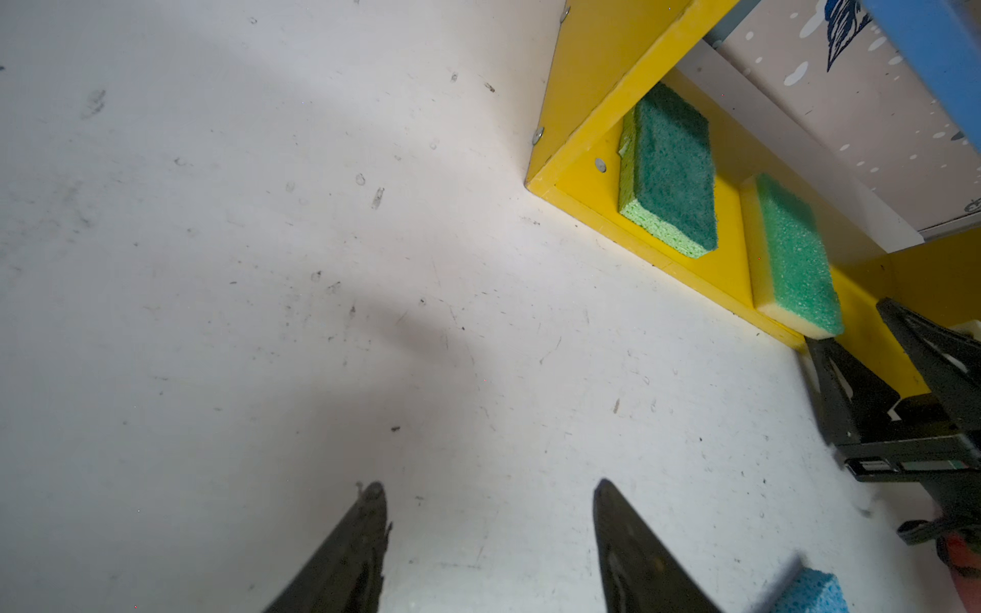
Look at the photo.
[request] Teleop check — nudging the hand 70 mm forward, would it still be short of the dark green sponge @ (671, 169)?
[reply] yes
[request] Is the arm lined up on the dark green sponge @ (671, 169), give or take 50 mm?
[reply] no
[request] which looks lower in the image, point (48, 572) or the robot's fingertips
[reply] point (48, 572)
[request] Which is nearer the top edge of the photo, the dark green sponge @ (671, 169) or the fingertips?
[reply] the dark green sponge @ (671, 169)
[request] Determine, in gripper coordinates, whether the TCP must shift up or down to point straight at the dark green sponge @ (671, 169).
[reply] up
